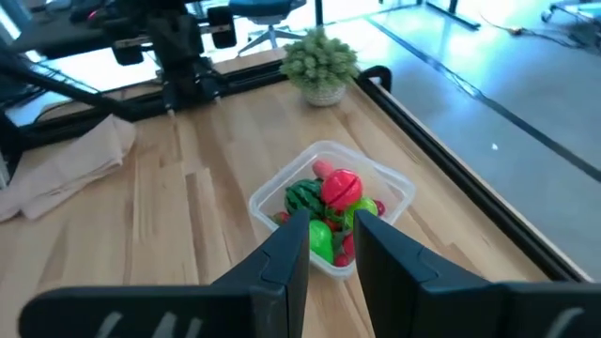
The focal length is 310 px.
The produce has a depth from the camera of sixteen inches.
As the crow flies, the produce at (333, 198) to the beige cloth at (66, 163) is nineteen inches.
Measured from the camera, the beige cloth is twenty-two inches away.
